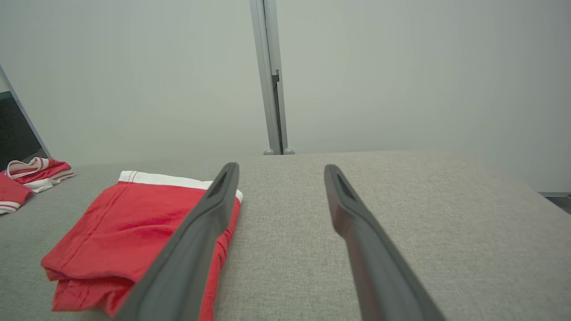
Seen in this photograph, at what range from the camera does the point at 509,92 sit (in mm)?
568

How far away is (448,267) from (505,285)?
1.74 inches

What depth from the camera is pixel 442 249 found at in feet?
0.70

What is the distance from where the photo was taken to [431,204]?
269 millimetres

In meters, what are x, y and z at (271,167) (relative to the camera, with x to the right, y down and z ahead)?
(-0.022, 0.017, 0.393)

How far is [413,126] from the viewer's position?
0.65 meters

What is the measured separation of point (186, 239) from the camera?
65 millimetres

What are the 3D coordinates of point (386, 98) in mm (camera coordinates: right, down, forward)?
(297, -173, 623)

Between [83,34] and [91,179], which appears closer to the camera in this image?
[91,179]

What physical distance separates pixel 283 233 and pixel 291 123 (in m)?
0.49

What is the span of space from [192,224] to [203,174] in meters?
0.34

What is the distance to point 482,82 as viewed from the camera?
0.57m

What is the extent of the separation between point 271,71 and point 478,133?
647 mm

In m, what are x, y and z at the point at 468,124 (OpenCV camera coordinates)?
(0.546, -0.101, 0.623)

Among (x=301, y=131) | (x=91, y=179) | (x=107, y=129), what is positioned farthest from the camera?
(x=107, y=129)

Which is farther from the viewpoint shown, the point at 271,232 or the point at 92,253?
the point at 271,232

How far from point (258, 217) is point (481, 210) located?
10.76 inches

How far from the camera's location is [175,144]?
0.78 meters

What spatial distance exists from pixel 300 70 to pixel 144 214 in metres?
0.54

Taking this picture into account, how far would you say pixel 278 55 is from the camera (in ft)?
1.99

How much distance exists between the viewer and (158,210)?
22.9 cm

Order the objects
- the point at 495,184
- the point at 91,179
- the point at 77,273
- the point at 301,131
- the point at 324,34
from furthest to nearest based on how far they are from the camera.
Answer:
the point at 301,131
the point at 324,34
the point at 91,179
the point at 495,184
the point at 77,273

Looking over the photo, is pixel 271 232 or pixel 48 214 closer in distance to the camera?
pixel 271 232
